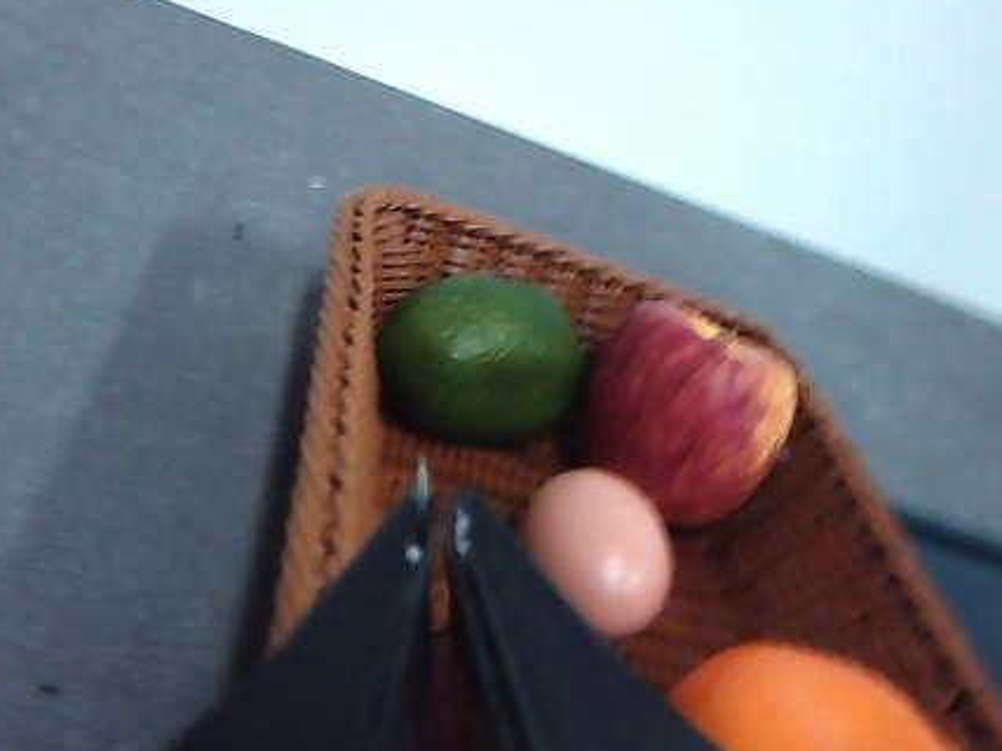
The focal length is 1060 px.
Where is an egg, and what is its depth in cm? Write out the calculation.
Location: (597, 552)
Edge pixels: (548, 482), (658, 608)
Span in the image = √((658 - 548)² + (608 - 482)²) = 167 px
Physical span ≈ 5.0 cm
Depth = focal length · physical span / span in the image = 1060 · 5.0 / 167 = 31.7 cm
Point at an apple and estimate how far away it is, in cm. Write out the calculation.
Location: (686, 409)
Edge pixels: (592, 372), (774, 465)
Span in the image = √((774 - 592)² + (465 - 372)²) = 204 px
Physical span ≈ 6.9 cm
Depth = focal length · physical span / span in the image = 1060 · 6.9 / 204 = 35.9 cm
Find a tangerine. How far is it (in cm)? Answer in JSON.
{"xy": [829, 740], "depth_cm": 23.5}
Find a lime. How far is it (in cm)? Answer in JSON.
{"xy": [484, 357], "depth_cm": 35.2}
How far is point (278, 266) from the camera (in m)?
0.46
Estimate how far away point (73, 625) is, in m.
0.27
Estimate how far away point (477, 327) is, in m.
0.35
